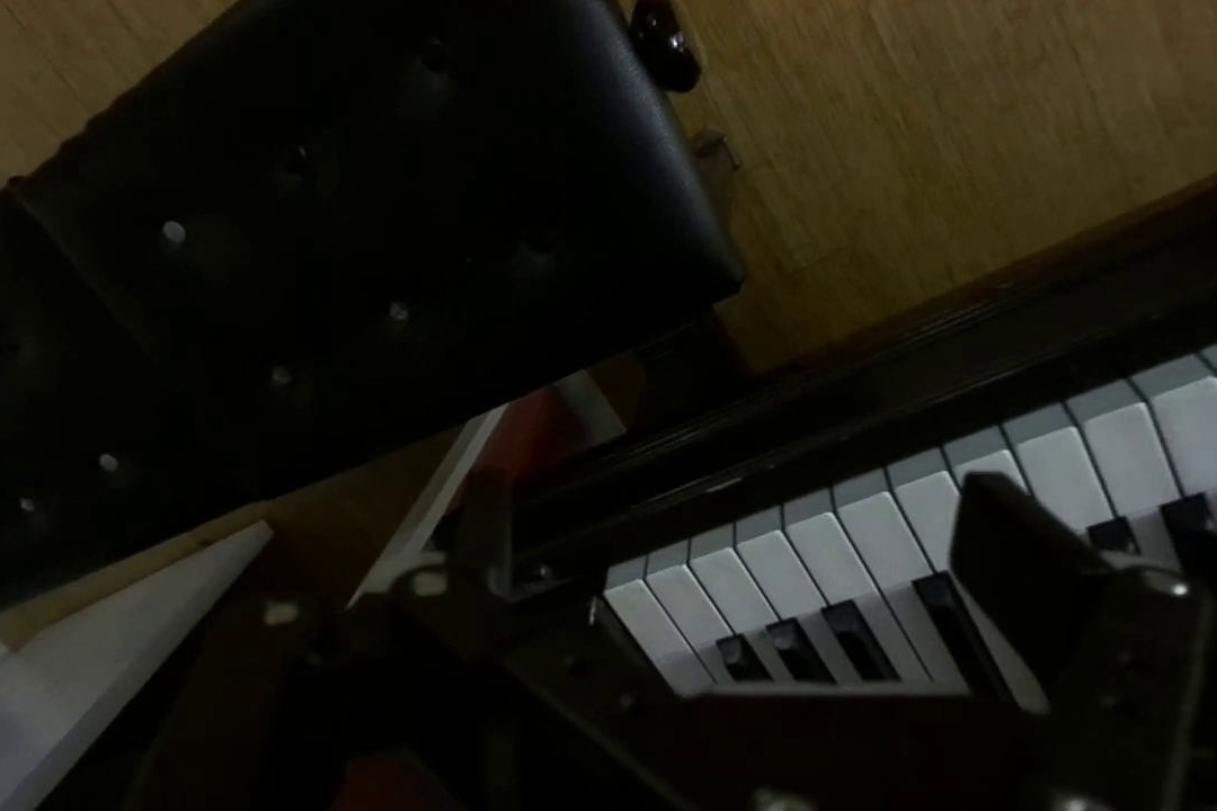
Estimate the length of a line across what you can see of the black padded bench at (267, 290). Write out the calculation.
Real size: about 35.1 cm
Edge pixels: (171, 56), (341, 471)
Apparent size = sqrt((341 - 171)^2 + (471 - 56)^2) = 448 px
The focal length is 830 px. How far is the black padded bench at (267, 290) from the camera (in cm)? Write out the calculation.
Distance from the camera = focal length * real size / apparent size = 830 * 35.1 / 448 = 65.0 cm
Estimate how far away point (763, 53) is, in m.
0.94
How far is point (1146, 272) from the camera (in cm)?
32.6
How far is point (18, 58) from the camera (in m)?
1.13
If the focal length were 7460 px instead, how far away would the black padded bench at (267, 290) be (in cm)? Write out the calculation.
Distance from the camera = focal length * real size / apparent size = 7460 * 35.1 / 448 = 584.5 cm
